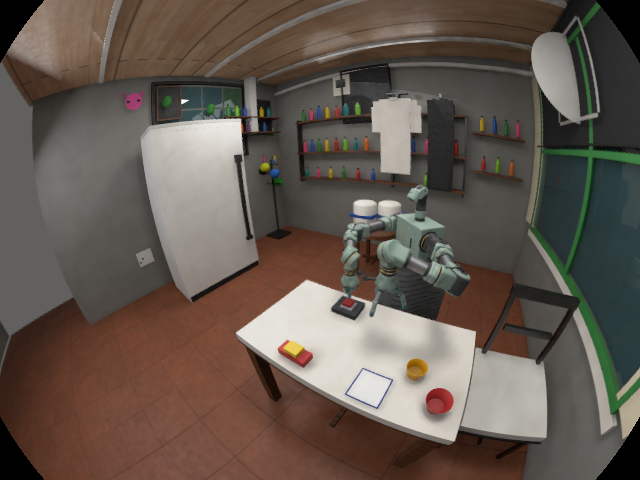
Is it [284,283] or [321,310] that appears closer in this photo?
[321,310]

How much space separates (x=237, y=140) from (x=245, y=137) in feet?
3.388

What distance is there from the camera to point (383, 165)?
289.7cm

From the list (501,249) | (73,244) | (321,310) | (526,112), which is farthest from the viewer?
(501,249)

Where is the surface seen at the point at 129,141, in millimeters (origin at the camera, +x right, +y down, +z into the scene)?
(-2409, -1246, 1844)

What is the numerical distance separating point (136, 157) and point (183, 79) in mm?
1321

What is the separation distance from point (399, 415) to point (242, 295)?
2271 millimetres

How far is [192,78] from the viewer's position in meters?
2.246

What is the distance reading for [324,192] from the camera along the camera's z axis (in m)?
3.865

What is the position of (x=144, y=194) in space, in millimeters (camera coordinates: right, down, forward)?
(-2312, -599, 2215)

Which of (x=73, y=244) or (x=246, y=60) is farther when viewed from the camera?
(x=246, y=60)

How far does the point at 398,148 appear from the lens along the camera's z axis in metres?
2.678

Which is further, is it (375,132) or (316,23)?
(375,132)

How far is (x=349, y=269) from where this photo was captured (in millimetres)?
1023

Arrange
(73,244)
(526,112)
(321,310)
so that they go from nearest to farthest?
(321,310) < (73,244) < (526,112)

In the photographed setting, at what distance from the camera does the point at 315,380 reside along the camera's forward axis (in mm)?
753

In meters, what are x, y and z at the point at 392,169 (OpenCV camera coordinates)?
(1.008, -0.980, 2.843)

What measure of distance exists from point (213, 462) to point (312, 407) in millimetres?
813

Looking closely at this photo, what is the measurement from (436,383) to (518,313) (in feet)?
6.836

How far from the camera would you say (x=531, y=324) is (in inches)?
53.31

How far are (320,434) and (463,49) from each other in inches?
158.72

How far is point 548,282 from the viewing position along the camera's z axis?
123.0 cm

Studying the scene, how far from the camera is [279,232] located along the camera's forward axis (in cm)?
422.3
